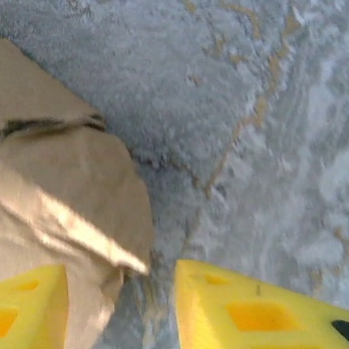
Question: How far are you from the box at [66, 203]? Measure from the fingertips. A rough figure will do. Reply in plain English.
Answer: Right now, the box at [66, 203] is 0.02 meters from the gripper tips.

